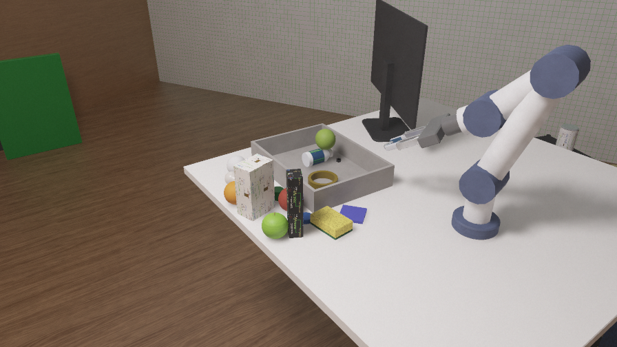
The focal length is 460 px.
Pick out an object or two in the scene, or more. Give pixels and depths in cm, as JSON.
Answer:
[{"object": "box", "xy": [295, 202], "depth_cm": 117.9}, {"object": "monitor", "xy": [399, 71], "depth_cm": 166.5}, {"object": "bottle", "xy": [316, 156], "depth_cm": 156.3}]

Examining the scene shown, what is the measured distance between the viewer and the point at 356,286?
1070 mm

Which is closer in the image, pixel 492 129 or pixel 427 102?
pixel 492 129

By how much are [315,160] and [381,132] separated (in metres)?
0.389

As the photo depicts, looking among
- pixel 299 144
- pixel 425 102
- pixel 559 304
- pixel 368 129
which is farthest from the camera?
pixel 425 102

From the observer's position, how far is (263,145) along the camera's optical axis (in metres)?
1.616

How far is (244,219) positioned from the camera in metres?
1.307

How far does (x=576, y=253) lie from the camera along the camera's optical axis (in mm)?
1179

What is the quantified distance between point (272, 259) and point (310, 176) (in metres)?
0.366

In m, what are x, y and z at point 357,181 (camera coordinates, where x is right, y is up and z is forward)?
(0.145, -0.024, 1.375)

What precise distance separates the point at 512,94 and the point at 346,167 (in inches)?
25.17

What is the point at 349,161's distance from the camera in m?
1.617

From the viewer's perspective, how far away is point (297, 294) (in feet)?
7.770

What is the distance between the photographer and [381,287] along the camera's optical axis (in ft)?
3.503

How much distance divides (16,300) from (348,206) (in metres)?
1.944

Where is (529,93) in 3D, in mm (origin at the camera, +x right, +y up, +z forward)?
(493, 178, 1026)

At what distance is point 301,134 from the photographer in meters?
1.687

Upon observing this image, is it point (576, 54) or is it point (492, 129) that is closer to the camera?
point (576, 54)
